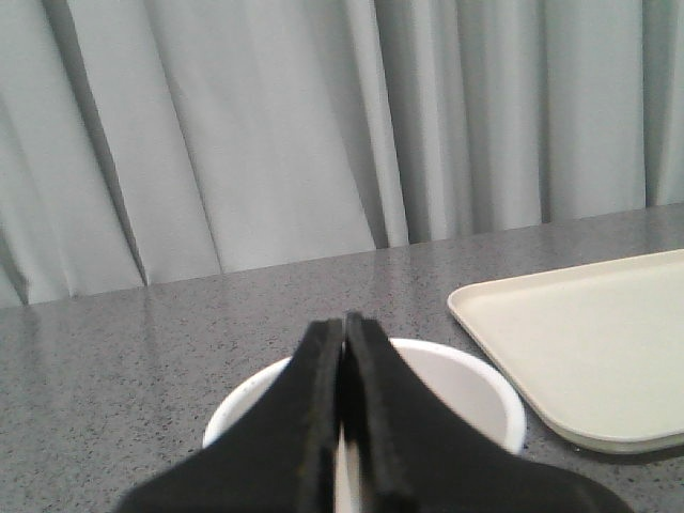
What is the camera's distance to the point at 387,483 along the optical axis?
0.06m

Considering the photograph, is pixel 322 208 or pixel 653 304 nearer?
pixel 653 304

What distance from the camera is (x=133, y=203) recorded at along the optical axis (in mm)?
602

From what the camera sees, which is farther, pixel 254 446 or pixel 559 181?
pixel 559 181

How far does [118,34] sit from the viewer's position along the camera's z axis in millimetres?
557

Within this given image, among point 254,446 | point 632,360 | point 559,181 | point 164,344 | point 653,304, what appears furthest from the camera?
point 559,181

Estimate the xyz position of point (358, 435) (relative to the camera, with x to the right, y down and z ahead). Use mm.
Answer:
(3, 35, 90)

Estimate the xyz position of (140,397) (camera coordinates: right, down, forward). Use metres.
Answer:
(-0.142, 0.115, 0.371)

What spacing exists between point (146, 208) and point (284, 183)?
161mm

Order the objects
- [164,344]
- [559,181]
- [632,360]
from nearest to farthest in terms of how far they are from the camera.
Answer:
[632,360], [164,344], [559,181]

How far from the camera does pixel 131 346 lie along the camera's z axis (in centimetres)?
46.0

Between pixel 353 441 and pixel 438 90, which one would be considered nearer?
pixel 353 441

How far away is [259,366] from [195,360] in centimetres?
5.9

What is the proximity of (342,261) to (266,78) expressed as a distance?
22.7 centimetres

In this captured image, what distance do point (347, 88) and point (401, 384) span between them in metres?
0.58

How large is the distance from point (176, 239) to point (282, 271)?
5.18 inches

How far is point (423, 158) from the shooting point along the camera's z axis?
2.146 feet

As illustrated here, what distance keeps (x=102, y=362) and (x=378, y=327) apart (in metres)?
0.39

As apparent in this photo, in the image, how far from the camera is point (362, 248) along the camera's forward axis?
25.71 inches

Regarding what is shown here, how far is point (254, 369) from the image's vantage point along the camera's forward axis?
386 mm

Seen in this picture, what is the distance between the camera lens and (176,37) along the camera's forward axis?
595 mm

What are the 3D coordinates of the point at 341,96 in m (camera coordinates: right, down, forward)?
(-0.002, -0.163, 0.628)

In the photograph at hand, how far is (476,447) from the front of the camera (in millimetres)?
69
